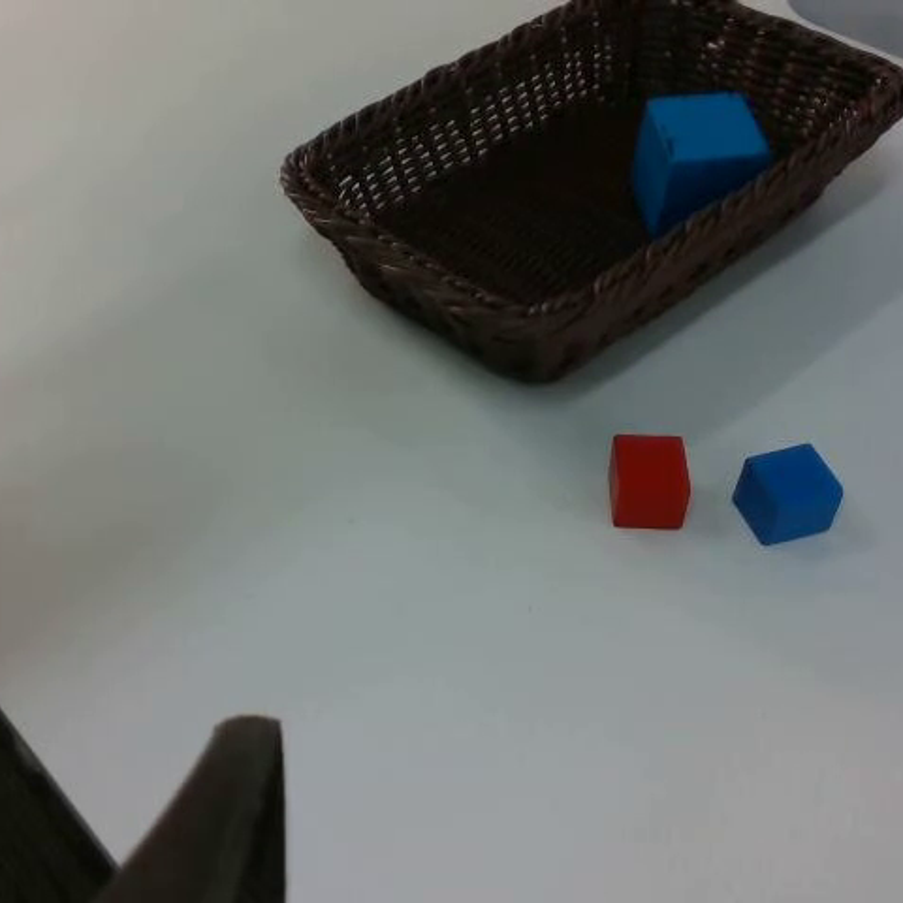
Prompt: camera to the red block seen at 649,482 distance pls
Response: 0.475 m

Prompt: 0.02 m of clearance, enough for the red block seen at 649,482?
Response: nope

